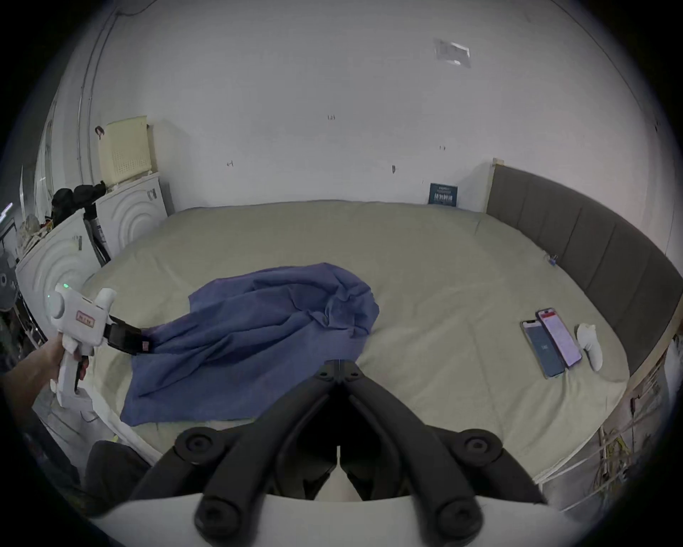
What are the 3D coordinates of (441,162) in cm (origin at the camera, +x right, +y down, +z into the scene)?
(55.6, -61.8, 92.8)

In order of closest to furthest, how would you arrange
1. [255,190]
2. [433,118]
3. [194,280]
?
[194,280] < [433,118] < [255,190]

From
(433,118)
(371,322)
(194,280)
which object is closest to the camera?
(371,322)

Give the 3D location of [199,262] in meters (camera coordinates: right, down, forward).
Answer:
(-0.423, -0.034, 0.506)

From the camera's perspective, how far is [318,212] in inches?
33.81

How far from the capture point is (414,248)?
566 millimetres

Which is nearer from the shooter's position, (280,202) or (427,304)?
(427,304)

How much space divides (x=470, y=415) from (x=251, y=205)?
4.060 feet

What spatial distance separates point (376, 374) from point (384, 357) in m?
0.032

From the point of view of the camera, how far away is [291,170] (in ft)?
3.343

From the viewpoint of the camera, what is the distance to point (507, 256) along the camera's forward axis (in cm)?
51.2

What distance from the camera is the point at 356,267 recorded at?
48.0 centimetres

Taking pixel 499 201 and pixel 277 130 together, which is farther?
pixel 277 130

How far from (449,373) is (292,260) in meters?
0.426

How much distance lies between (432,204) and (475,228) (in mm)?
368

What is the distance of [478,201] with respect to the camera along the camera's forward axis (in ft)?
3.325

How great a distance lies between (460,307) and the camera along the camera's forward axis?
365 mm

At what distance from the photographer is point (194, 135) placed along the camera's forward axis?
34.42 inches

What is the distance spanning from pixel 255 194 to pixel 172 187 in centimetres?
76.4

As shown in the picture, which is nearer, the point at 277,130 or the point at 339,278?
the point at 339,278

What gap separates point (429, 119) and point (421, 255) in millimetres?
849

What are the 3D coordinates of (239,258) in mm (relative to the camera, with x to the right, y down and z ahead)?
(-289, -45, 525)

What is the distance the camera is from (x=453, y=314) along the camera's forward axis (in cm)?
35.1
